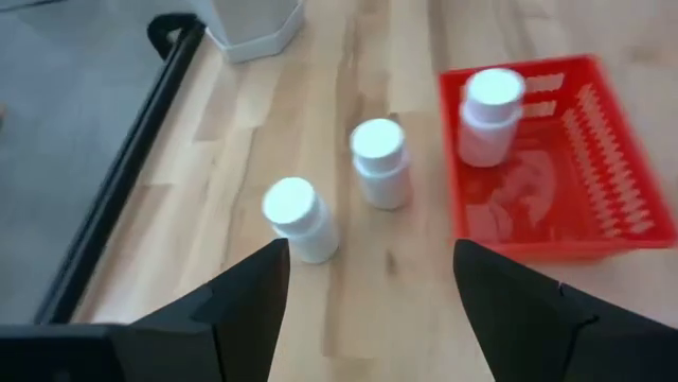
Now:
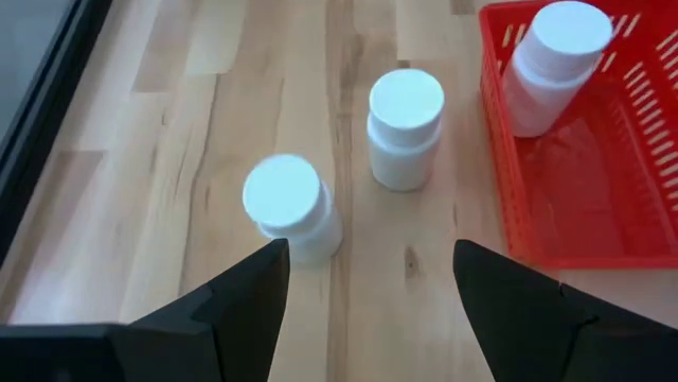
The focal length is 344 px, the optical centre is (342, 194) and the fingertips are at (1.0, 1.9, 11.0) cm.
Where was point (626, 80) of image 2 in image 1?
[564, 120]
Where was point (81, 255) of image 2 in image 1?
[149, 262]
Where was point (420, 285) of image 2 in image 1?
[398, 281]
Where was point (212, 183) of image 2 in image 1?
[246, 206]
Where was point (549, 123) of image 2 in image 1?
[499, 155]
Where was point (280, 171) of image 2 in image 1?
[289, 187]
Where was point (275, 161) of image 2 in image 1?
[286, 181]
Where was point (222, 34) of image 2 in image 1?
[259, 98]
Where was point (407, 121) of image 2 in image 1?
[377, 152]
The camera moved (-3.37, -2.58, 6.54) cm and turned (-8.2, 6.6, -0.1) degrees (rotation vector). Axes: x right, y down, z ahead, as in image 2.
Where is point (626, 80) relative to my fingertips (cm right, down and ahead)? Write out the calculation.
In image 1: (564, 120)
Lens distortion: small
With the camera's turn undone = (564, 120) rotated by (8.2, -6.6, 0.1) degrees = (519, 74)
Shift in x = 519 - 626 = -107 px
Pixels from centre = 519 - 342 = 177 px
Depth = (focal length · move right - pixels from centre · move ahead) / shift = (344 · (-3.37) - 177 · 6.54) / (-107) = (-1159.28 - 1157.58) / (-107) = -2316.86 / (-107) = 21.7 cm
Right of the camera ≈ 18.2 cm
Down from the camera ≈ -7.3 cm
From the fingertips = (right, down, depth) - fingertips = (18.2, -7.3, 21.7) - (1.0, 1.9, 11.0) = (17.2, -9.2, 10.7) cm
Between the fingers? no
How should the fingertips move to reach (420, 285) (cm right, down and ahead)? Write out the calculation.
In image 1: (398, 281)
Lens distortion: small
With the camera's turn undone = (398, 281) rotated by (8.2, -6.6, 0.1) degrees = (357, 229)
Shift in x = 357 - 420 = -63 px
Pixels from centre = 357 - 342 = 15 px
Depth = (focal length · move right - pixels from centre · move ahead) / shift = (344 · (-3.37) - 15 · 6.54) / (-63) = (-1159.28 - 98.1) / (-63) = -1257.38 / (-63) = 20.0 cm
Right of the camera = (x - centre x) · depth / focal length = (420 - 342) · 20.0 / 344 = 4.5 cm
Down from the camera = (y - centre y) · depth / focal length = (285 - 194) · 20.0 / 344 = 5.3 cm
From the fingertips = (right, down, depth) - fingertips = (4.5, 5.3, 20.0) - (1.0, 1.9, 11.0) = (3.5, 3.4, 9.0) cm
Between the fingers? no
